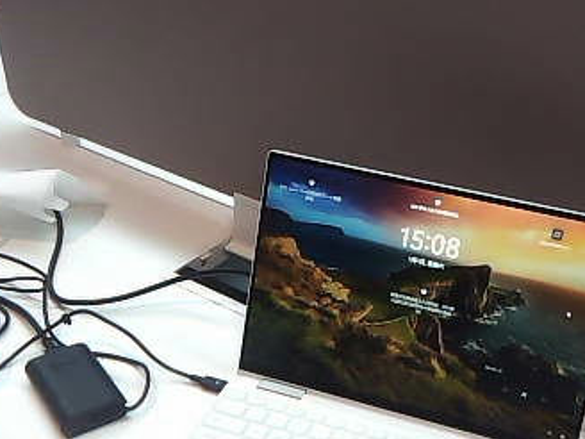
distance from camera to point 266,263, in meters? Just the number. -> 0.696
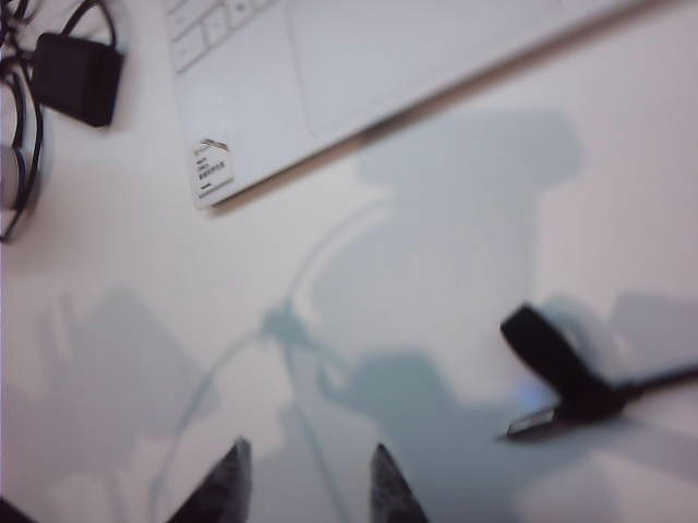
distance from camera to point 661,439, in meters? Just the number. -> 0.152
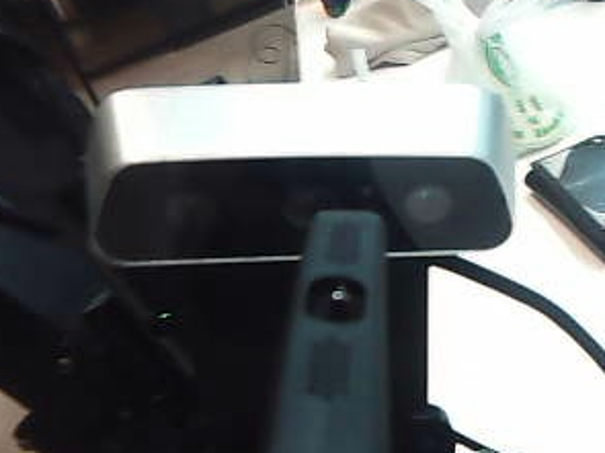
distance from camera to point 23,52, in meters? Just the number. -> 1.494
